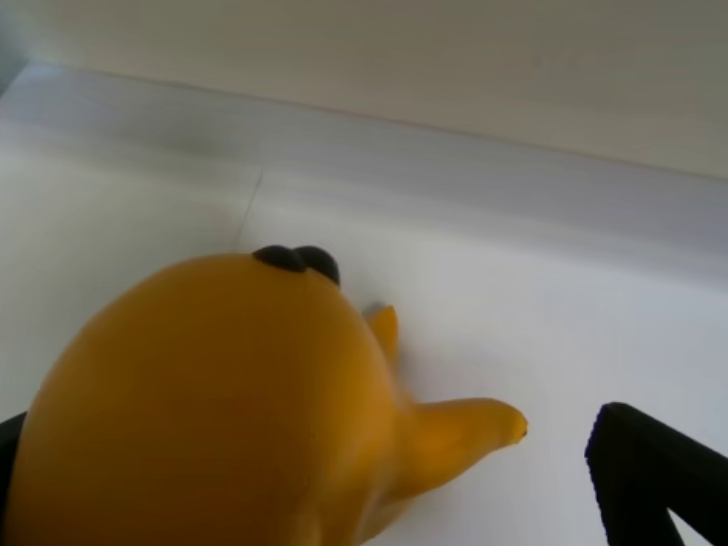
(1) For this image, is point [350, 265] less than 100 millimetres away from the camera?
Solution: No.
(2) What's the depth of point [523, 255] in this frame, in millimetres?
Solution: Approximately 229 millimetres.
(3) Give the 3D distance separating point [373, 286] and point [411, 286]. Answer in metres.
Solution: Approximately 0.017 metres.
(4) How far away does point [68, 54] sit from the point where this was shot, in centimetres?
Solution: Approximately 27.0 centimetres.
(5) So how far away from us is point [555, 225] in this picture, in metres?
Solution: Approximately 0.237 metres.
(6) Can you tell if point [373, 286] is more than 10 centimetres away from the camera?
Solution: Yes.
